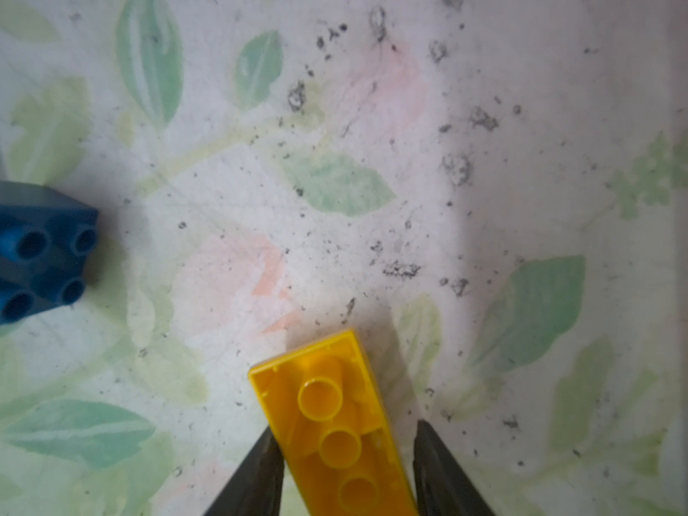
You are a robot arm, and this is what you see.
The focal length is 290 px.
The yellow lego at (336, 429) vs pixel (376, 359): is the first one farther from the camera?
no
So how far away from us is pixel (678, 83) in this picture?
Somewhere near 9.4 centimeters.
Find the distance between the yellow lego at (336, 429) and pixel (389, 244).
Looks like 5.6 centimeters.
Checking: how far is pixel (389, 244) from my camera right now?
Its depth is about 9.9 centimeters.
Checking: how far is pixel (583, 122) from my camera right now?
Close to 9.5 centimeters.
